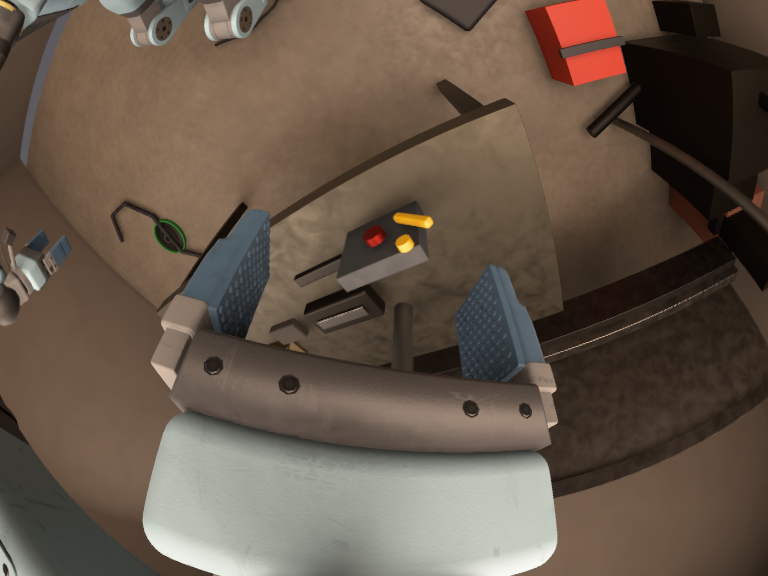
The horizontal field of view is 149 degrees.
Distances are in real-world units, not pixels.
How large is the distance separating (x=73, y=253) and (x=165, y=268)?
1.12 meters

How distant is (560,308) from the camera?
83.3 centimetres

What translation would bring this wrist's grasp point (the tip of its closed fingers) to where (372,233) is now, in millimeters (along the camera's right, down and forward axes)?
(-18, -97, 435)

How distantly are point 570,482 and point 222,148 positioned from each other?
2.12 m

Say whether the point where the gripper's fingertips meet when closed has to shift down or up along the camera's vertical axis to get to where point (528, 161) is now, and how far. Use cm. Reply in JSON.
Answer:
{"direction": "up", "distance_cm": 25.2}

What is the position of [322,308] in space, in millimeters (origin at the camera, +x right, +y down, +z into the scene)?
(-171, 57, 808)

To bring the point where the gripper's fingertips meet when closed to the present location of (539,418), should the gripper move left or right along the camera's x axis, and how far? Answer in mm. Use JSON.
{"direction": "right", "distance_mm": 47}

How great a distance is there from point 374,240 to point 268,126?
1.14 meters

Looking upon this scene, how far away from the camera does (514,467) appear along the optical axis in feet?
0.19

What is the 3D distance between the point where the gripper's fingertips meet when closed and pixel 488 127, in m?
0.50

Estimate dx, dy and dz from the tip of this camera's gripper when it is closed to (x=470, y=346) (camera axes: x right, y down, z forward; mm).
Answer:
(43, 34, -4)

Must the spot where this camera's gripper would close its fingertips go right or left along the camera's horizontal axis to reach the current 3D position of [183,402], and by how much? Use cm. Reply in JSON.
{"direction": "left", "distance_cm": 3.7}

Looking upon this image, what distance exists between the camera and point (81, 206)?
4.926 ft

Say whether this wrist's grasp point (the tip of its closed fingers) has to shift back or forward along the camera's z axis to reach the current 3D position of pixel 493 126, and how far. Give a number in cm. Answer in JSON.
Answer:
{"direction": "forward", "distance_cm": 34.8}

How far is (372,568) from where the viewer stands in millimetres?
36

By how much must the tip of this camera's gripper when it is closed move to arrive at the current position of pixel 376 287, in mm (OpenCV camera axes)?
(-16, 7, 676)

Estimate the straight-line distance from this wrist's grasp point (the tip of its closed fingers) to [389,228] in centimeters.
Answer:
47.1

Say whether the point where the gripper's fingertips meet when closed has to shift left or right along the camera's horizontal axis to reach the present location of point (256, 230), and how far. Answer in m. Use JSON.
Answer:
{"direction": "left", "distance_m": 0.042}

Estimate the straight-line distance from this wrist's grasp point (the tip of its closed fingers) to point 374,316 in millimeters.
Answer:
693

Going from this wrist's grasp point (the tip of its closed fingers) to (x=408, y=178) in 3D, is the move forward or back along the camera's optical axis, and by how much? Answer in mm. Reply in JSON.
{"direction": "forward", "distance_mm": 444}
